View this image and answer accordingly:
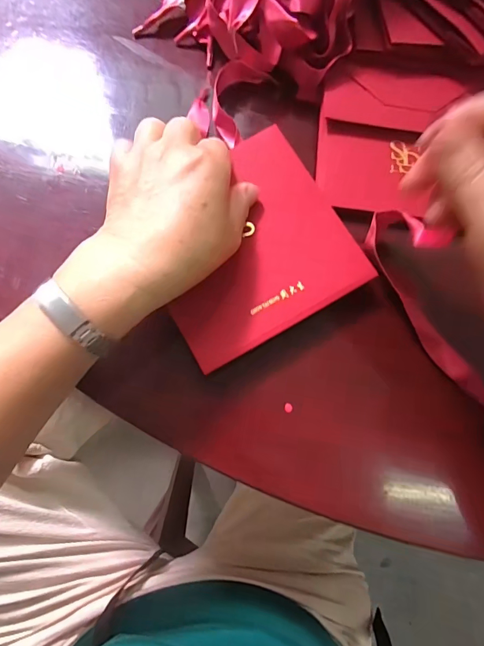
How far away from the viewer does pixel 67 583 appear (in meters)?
0.354

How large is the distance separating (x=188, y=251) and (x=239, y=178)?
0.341 ft

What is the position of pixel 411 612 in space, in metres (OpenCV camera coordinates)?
(0.505, 0.863, 1.108)

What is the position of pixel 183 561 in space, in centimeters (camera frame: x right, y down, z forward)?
(-6.6, 26.8, 41.7)

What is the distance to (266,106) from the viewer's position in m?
0.341

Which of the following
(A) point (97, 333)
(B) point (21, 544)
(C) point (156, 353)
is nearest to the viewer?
(A) point (97, 333)

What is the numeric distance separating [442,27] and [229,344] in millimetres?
309

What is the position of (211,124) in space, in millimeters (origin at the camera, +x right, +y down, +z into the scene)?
(-24, -157, 293)

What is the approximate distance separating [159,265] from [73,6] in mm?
288

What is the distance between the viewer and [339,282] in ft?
0.839

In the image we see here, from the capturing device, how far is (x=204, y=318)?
9.63 inches

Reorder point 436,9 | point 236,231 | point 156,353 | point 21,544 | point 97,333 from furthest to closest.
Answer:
point 21,544 > point 436,9 > point 156,353 > point 236,231 > point 97,333

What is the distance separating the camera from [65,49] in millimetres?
305

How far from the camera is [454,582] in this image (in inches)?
41.35

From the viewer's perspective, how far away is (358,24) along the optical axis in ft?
1.019

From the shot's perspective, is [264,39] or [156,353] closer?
[156,353]

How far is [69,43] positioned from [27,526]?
0.419m

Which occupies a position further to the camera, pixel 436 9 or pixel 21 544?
pixel 21 544

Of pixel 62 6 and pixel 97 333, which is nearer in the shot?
pixel 97 333

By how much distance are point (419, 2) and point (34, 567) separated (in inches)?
23.00

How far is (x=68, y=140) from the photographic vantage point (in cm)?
34.4

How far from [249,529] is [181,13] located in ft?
1.733

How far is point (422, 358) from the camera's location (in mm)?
265
